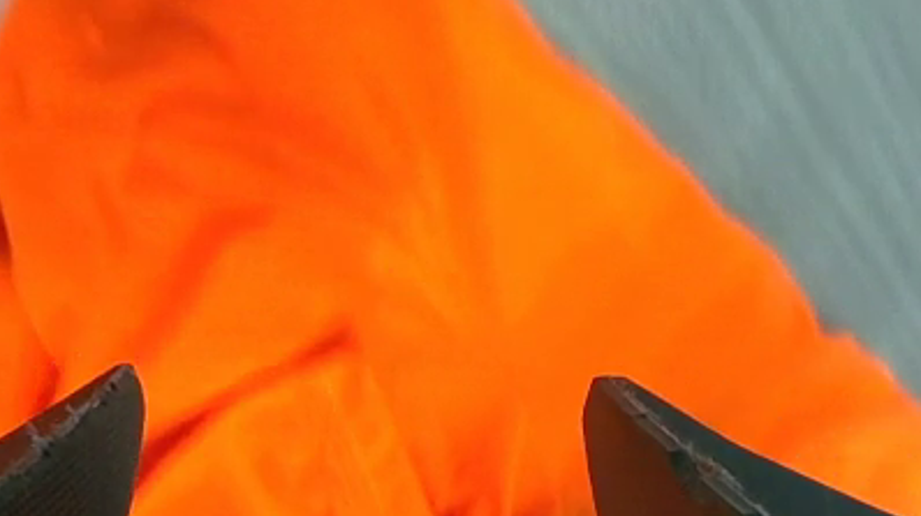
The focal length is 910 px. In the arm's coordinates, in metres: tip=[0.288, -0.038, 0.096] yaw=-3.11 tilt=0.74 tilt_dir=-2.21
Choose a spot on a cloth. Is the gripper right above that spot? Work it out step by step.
Cloth: pixel (274, 158)
Going straight down, the gripper lands at: (216, 271)
Offset right in the image ≈ 0.016 m
Offset up in the image ≈ 0.025 m
Image right, in the arm's axes = (cos(yaw), sin(yaw)) = (cos(-3.11), sin(-3.11)) = (-1.000, -0.032)
Image up, in the arm's axes = (-sin(yaw), cos(yaw)) = (0.032, -1.000)
Move = offset right * image right + offset up * image up = 0.016 * (-1.000, -0.032) + 0.025 * (0.032, -1.000) = (-0.015, -0.026) m
Target = tip + move = (0.288, -0.038) + (-0.015, -0.026) = (0.273, -0.064) m
Length of the move = sqrt((-0.015)^2 + (-0.026)^2) = 0.030 m
Lined up (within 0.02 m)? 0.030 >= 0.02, so no
